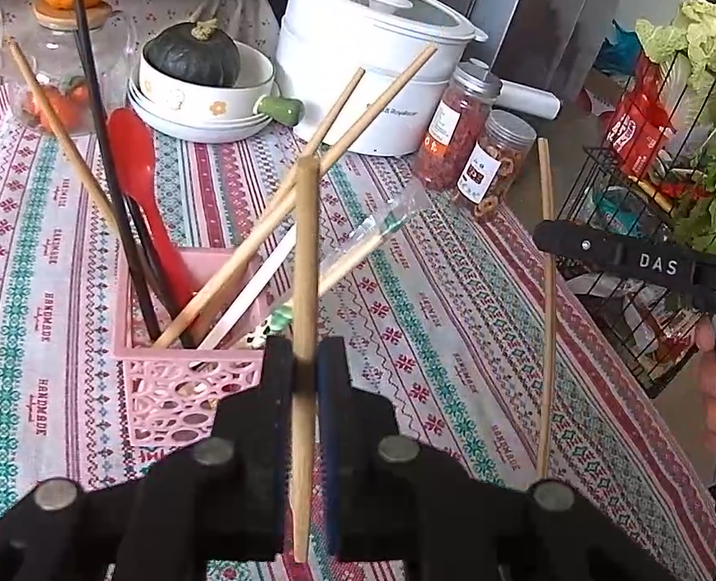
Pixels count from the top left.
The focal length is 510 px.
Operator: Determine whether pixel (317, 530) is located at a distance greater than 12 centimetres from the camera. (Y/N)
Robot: Y
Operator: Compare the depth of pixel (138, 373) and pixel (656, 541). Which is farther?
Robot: pixel (656, 541)
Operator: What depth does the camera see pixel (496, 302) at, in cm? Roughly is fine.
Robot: approx. 47 centimetres
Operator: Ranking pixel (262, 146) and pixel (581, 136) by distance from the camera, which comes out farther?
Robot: pixel (581, 136)
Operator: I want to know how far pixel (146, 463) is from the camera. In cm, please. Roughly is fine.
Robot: approx. 26 centimetres
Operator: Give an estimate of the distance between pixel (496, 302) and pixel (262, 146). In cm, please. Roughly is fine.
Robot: approx. 30 centimetres
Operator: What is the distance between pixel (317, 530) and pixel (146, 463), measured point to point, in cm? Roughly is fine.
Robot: approx. 11 centimetres
